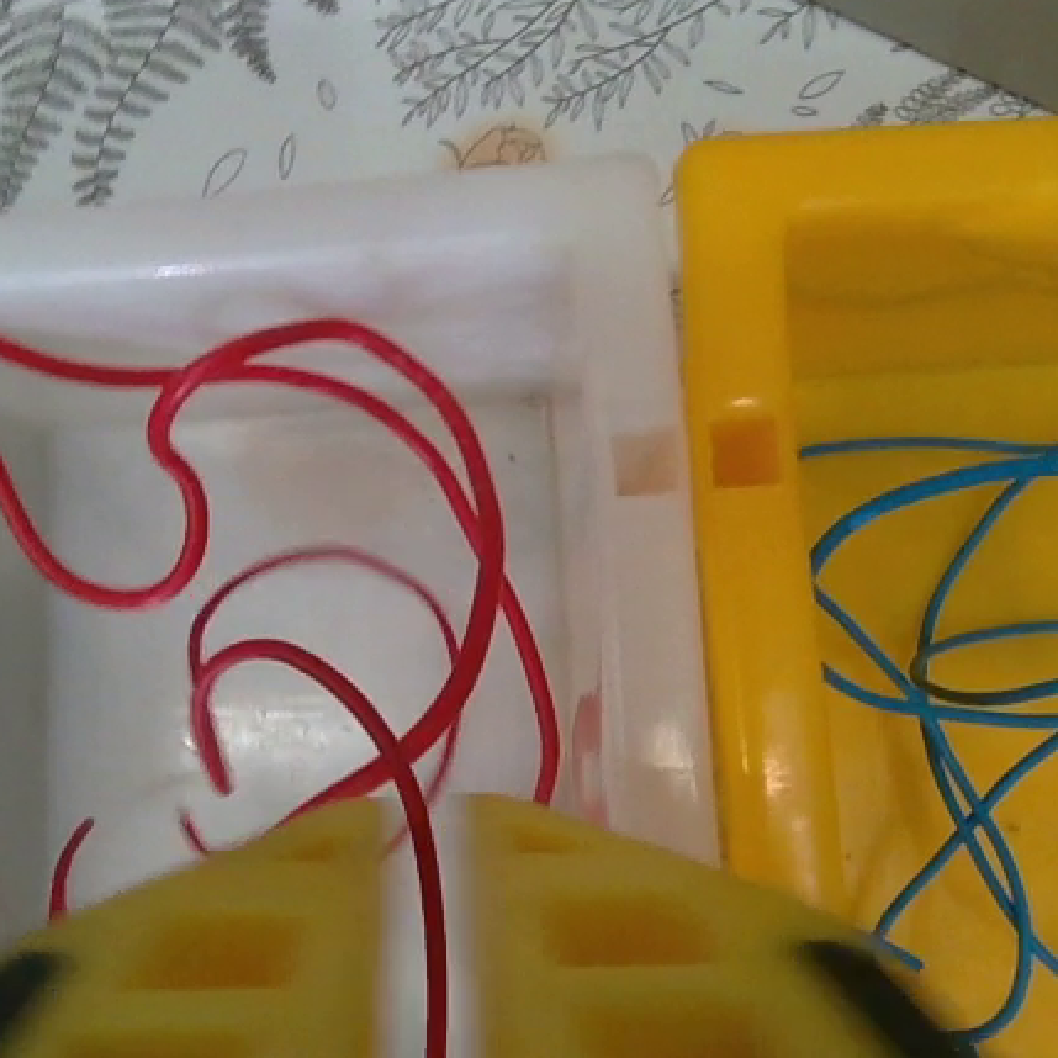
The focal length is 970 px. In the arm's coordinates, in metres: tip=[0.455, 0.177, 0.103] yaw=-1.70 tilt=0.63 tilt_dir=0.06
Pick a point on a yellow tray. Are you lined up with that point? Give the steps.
Yellow tray: pixel (940, 279)
Where the gripper would land if it went straight down: (484, 754)
Error right in the image ≈ 0.063 m
Error up in the image ≈ 0.062 m
Image right, in the arm's axes = (cos(yaw), sin(yaw)) = (cos(-1.70), sin(-1.70)) = (-0.129, -0.992)
Image up, in the arm's axes = (-sin(yaw), cos(yaw)) = (0.992, -0.129)
Move = error right · image right + error up · image up = 0.063 · (-0.129, -0.992) + 0.062 · (0.992, -0.129) = (0.053, -0.070) m
Goal = tip + move = (0.455, 0.177) + (0.053, -0.070) = (0.508, 0.107) m
Length of the move = √(0.053² + (-0.070)²) = 0.088 m
Lined up (within 0.02 m)? 0.088 ≥ 0.02, so no
